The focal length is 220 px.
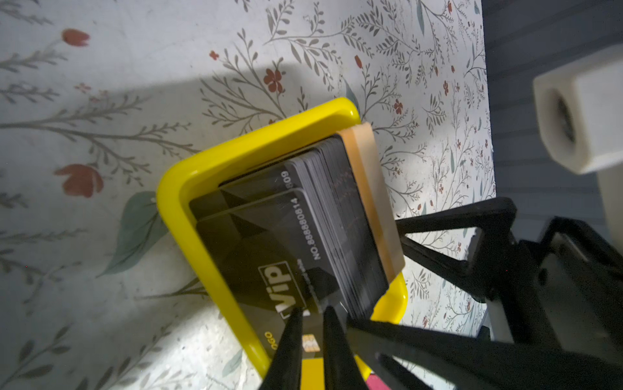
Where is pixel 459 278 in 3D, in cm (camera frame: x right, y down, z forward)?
(10.5, 5.5, 15.5)

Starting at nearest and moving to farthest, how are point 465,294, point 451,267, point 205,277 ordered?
1. point 205,277
2. point 451,267
3. point 465,294

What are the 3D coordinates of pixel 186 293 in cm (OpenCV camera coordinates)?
(-5.7, 4.2, 9.9)

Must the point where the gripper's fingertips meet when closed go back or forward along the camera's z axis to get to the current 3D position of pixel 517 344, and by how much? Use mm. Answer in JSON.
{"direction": "back", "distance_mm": 26}

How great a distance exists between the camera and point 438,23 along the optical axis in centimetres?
27.1

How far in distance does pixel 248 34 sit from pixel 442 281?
0.322 m

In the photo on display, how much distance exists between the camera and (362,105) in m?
0.179

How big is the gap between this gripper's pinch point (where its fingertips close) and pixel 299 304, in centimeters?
0.8

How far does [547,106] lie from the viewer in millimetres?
79

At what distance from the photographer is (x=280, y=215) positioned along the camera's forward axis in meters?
0.086

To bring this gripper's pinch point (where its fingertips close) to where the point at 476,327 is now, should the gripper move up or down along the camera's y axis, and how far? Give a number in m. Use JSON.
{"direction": "down", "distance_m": 0.162}

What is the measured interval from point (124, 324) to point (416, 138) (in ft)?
0.863

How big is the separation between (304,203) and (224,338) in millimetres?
81

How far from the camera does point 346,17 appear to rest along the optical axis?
16.5 centimetres

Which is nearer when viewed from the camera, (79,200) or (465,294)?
(79,200)

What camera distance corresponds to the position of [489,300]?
150 mm

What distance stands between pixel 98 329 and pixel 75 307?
0.037 feet

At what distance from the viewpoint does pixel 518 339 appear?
0.365ft

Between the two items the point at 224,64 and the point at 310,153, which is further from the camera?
the point at 224,64

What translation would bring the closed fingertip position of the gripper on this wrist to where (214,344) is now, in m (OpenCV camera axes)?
(-0.047, 0.018, 0.013)

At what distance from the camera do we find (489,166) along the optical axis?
0.425 meters

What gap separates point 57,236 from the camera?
7.5 centimetres

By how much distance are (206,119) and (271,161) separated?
0.139 ft

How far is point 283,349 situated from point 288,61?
0.453 ft

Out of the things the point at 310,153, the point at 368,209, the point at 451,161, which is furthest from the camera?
the point at 451,161

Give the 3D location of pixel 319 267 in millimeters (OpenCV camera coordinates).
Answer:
(3, 28, 91)

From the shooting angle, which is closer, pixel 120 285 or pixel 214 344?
pixel 120 285
